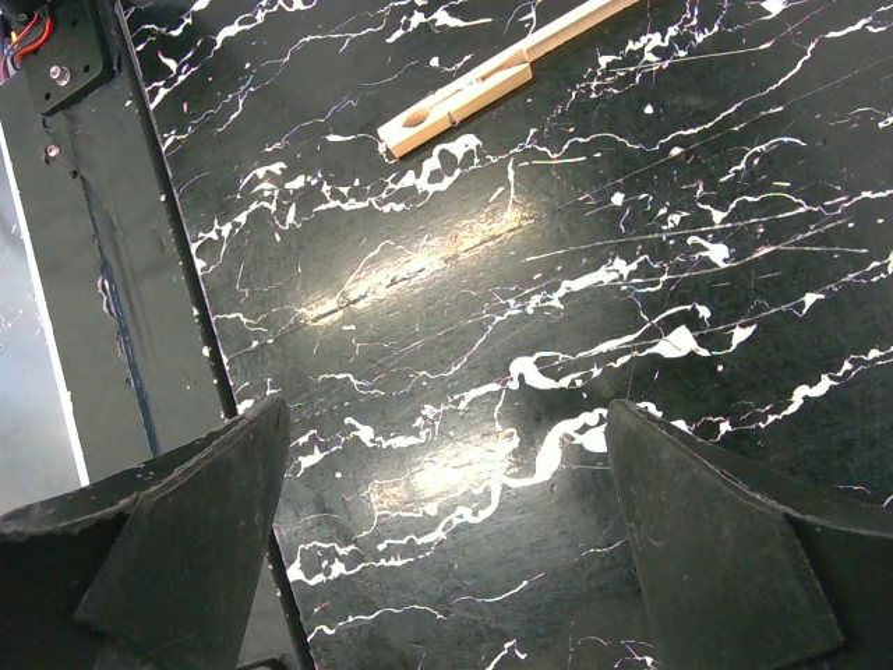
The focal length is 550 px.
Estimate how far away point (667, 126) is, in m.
0.277
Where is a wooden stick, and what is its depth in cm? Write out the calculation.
Position in the image: (487, 84)
Endpoints: (499, 53), (519, 86)
Size in the image = √((519 - 499)² + (86 - 53)²) = 39 px
Real size ≈ 2.0 cm
Depth = focal length × real size / size in the image = 550 × 2.0 / 39 = 28.2 cm
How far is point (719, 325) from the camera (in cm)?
26.4
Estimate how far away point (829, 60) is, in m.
0.258
